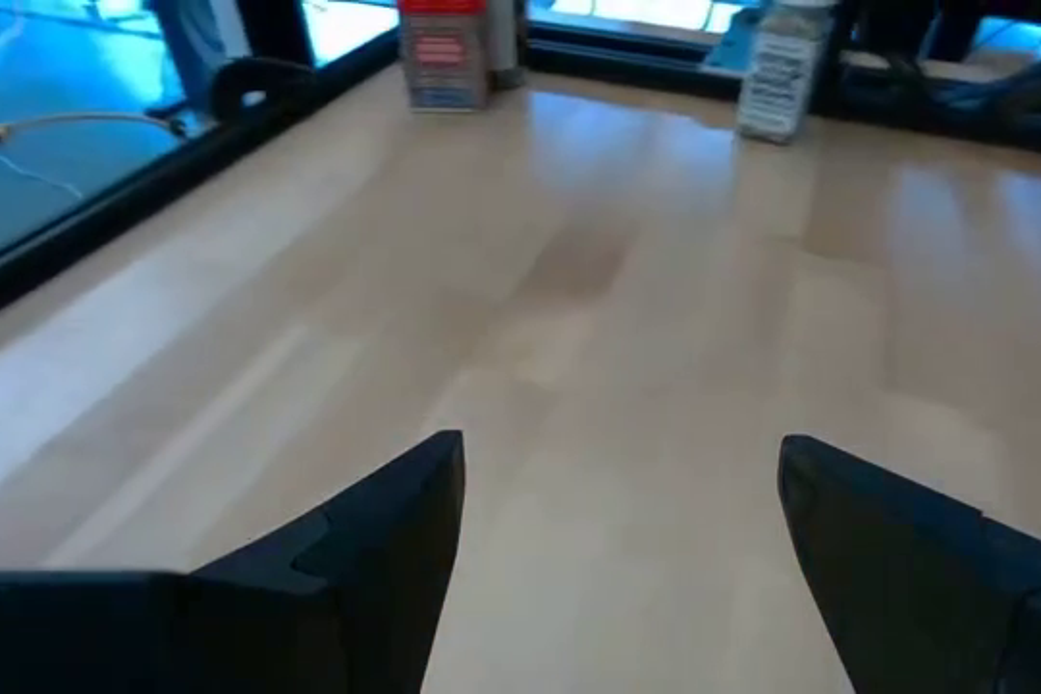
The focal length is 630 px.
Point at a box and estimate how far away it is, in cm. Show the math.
Position in the image: (434, 66)
Edge pixels: (401, 54), (486, 54)
Apparent size = 486 - 401 = 85 px
Real size: about 6.5 cm
Depth = focal length * real size / apparent size = 630 * 6.5 / 85 = 48.2 cm
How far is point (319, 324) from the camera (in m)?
0.317
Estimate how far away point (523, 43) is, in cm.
53.2
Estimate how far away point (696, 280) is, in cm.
34.7
